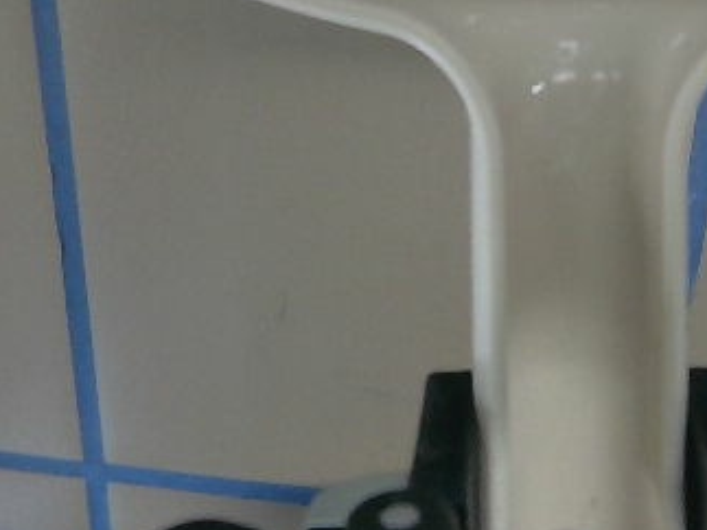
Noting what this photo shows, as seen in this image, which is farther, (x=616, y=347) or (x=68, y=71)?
(x=68, y=71)

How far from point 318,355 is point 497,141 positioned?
0.293 metres

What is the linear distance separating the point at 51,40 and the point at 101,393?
0.154 metres

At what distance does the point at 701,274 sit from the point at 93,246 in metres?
0.238

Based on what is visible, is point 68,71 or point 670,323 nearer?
point 670,323

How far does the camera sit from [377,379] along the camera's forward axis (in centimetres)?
42.8

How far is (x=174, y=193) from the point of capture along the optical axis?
0.405 metres

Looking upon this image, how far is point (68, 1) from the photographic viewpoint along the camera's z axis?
37.6 centimetres

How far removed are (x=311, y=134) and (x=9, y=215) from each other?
12.9 centimetres

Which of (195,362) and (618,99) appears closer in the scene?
(618,99)

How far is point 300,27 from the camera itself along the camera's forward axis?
0.362 m

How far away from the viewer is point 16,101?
0.400 meters

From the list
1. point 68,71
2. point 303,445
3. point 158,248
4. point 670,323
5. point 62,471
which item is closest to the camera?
point 670,323

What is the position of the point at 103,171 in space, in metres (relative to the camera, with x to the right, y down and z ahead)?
(-0.094, -0.036, 0.407)

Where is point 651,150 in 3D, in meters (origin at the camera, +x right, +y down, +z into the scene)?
(0.041, -0.016, 0.137)

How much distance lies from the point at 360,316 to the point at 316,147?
0.073 m

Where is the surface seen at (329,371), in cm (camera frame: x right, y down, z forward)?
(-0.9, 4.3, 43.0)

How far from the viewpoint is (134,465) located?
475mm

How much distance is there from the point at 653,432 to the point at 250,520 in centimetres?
36.0

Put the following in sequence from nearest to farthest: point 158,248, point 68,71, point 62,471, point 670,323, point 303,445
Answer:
point 670,323 < point 68,71 < point 158,248 < point 303,445 < point 62,471

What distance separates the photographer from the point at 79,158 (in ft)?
1.333

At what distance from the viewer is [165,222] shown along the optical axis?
16.20 inches

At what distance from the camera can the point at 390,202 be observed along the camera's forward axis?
15.26 inches
